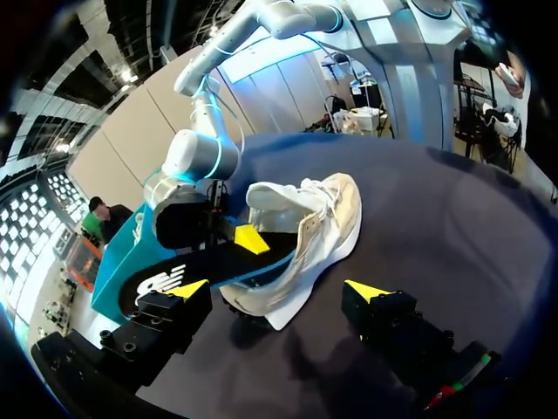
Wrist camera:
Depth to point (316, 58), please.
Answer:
Maybe 2160 millimeters.
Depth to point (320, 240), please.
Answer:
Maybe 227 millimeters.
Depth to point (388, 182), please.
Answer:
Maybe 326 millimeters.
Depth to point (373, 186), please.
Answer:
Maybe 338 millimeters.
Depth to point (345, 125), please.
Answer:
Maybe 2031 millimeters.
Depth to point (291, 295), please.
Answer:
Maybe 215 millimeters.
